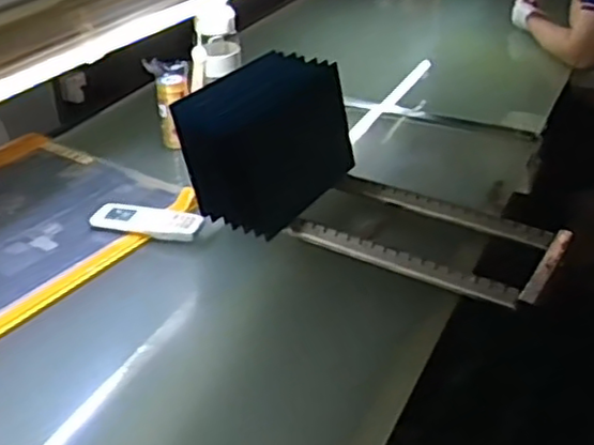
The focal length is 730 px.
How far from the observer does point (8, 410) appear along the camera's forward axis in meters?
0.834

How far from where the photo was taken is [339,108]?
1.106 meters

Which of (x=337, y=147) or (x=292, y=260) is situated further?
(x=337, y=147)

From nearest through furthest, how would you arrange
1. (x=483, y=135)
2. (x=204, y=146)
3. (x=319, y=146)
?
(x=204, y=146), (x=319, y=146), (x=483, y=135)

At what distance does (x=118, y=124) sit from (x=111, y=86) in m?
0.686

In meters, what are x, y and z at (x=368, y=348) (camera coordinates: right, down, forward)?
(0.097, 0.170, 0.976)

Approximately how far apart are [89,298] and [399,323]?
1.348 feet

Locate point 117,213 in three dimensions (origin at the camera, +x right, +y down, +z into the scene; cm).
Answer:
(-25.8, -1.3, 104.4)

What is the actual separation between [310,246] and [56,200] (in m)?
0.412

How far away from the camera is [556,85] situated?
6.014 ft

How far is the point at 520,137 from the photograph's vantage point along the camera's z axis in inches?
54.60

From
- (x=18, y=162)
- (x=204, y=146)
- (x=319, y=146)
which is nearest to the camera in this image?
(x=204, y=146)

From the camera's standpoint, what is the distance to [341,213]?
111.0 centimetres

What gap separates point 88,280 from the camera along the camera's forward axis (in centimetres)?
95.9

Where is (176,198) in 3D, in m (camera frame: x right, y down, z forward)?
(-0.184, -0.037, 1.110)

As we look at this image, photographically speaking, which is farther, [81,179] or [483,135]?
[483,135]

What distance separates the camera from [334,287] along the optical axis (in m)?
1.002

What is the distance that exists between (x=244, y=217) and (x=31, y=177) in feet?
1.296

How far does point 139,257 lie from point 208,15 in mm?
426

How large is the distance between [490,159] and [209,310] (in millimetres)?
712

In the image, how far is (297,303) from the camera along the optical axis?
1008mm

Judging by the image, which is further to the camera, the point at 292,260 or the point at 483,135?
the point at 483,135

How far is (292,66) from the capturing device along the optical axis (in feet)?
3.468
